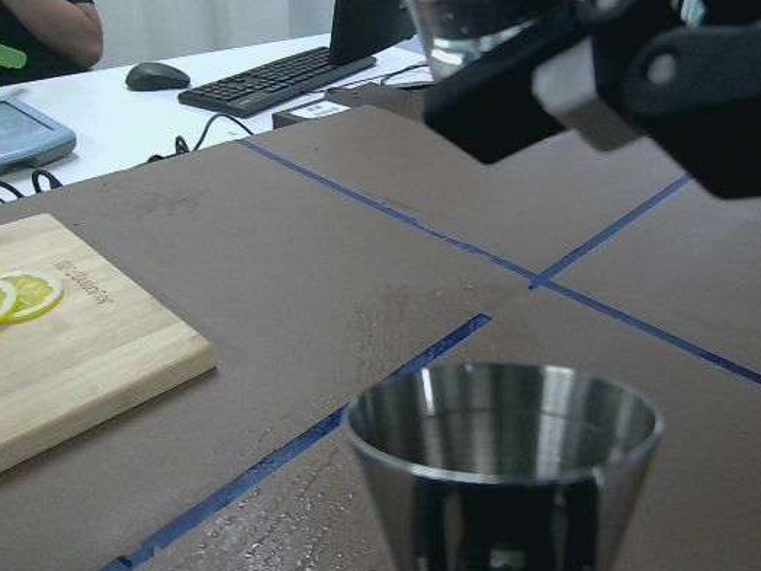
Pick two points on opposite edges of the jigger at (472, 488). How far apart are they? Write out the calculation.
Physical size ≈ 4.0 cm
Edge pixels: (368, 488), (639, 488)
Size in the image = 639 − 368 = 271 px
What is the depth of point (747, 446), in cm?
39.0
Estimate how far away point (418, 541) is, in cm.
9.6
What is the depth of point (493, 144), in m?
0.146
